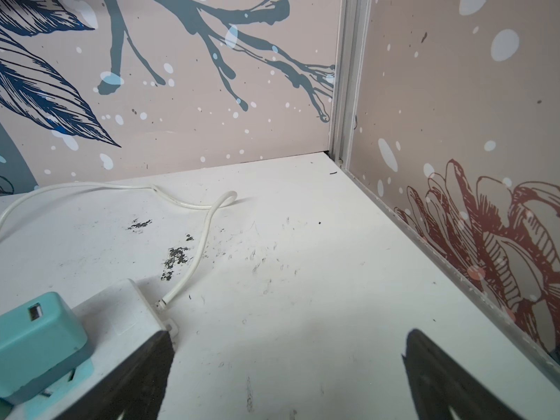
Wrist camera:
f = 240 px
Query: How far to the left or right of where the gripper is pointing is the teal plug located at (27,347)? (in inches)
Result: left 5.8 in
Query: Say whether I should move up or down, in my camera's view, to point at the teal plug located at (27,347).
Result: down
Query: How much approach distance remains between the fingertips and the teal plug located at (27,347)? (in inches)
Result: ~1.0 in
